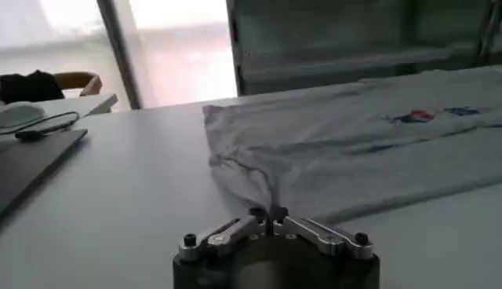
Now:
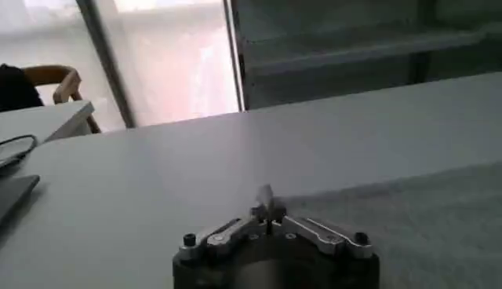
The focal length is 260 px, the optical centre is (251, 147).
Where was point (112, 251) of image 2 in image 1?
[136, 163]
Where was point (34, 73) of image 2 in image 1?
[63, 78]
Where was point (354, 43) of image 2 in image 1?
[340, 56]
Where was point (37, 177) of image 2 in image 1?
[86, 130]
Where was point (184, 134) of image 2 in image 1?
[186, 111]
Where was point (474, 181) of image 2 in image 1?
[367, 130]
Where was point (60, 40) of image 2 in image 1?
[85, 51]
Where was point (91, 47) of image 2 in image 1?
[111, 57]
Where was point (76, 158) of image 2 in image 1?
[108, 124]
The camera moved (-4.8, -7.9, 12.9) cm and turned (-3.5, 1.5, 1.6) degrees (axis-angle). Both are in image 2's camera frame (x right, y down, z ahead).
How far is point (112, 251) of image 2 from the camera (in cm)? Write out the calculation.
In image 1: (136, 163)
Lens distortion: small
With the camera's turn undone = (136, 163) rotated by (3.5, -1.5, -1.6) degrees = (128, 151)
Parallax in y = 151 - 251 = -100 px
Pixels from centre = 151 - 147 = 4 px
Depth = (focal length · move down - pixels from centre · move ahead) / parallax = (260 · (-7.9) - 4 · 12.9) / (-100) = (-2054 - 51.6) / (-100) = -2105.6 / (-100) = 21.1 cm
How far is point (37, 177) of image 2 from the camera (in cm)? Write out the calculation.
In image 1: (86, 130)
Lens distortion: small
With the camera's turn undone = (86, 130) rotated by (3.5, -1.5, -1.6) degrees = (75, 118)
Parallax in y = 118 - 177 = -59 px
Pixels from centre = 118 - 147 = -29 px
Depth = (focal length · move down - pixels from centre · move ahead) / parallax = (260 · (-7.9) - (-29) · 12.9) / (-59) = (-2054 - (-374.1)) / (-59) = -1679.9 / (-59) = 28.5 cm
